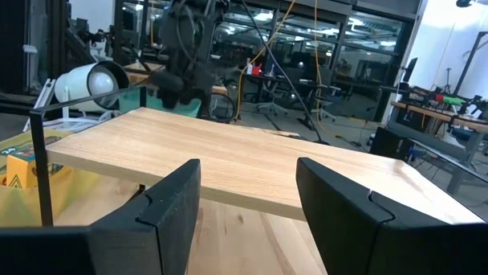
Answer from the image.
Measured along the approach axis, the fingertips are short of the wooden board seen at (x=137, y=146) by 15.2 centimetres.
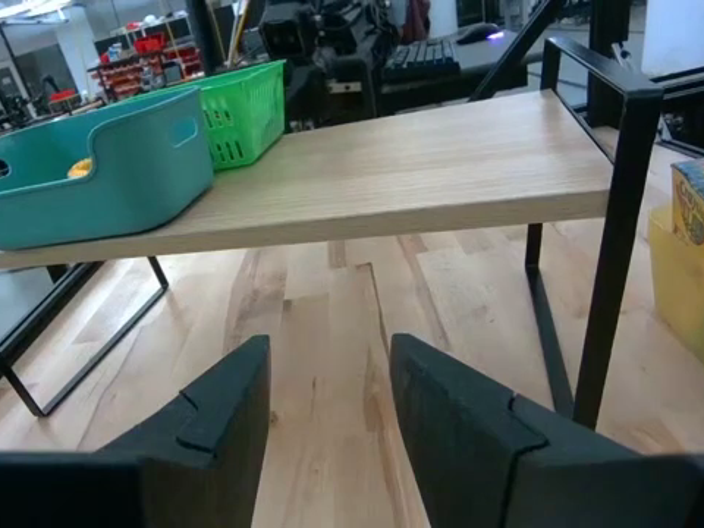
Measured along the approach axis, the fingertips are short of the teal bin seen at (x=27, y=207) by 18.0 centimetres.
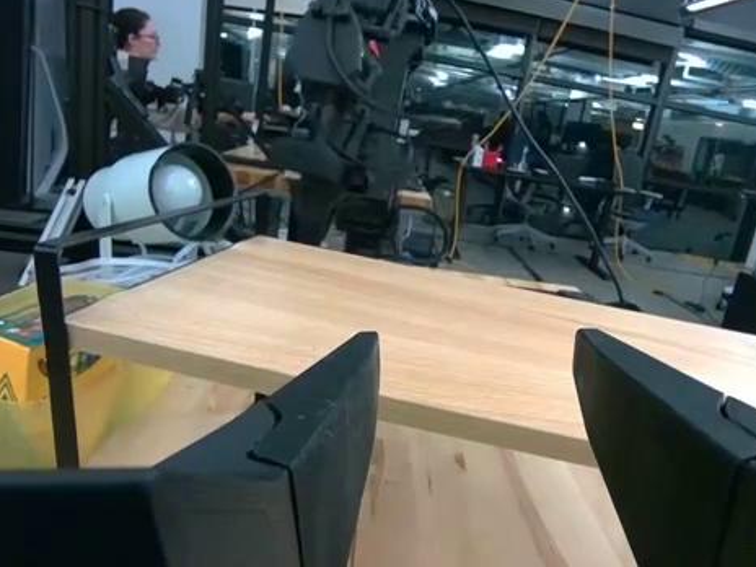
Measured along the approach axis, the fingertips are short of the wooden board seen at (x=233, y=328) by 13.5 centimetres.
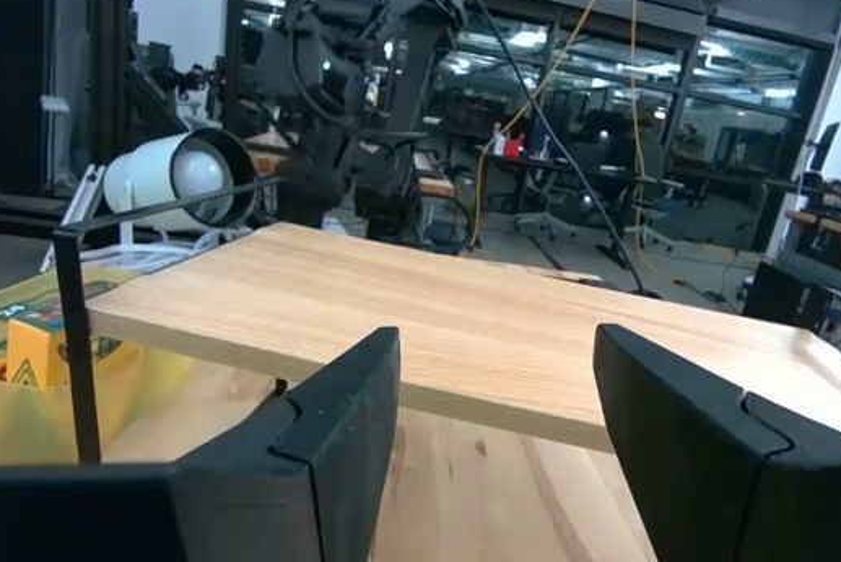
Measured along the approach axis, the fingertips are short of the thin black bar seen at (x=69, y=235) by 11.4 centimetres.
